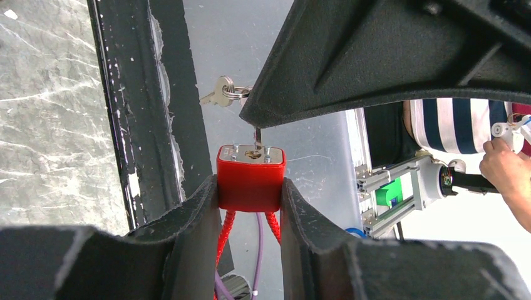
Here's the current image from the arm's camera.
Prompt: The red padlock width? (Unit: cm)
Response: 3.2 centimeters

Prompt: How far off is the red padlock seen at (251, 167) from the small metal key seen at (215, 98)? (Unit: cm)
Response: 3.7 centimeters

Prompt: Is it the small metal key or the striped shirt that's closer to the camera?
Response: The small metal key

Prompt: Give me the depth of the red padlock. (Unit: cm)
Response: 12.8 centimeters

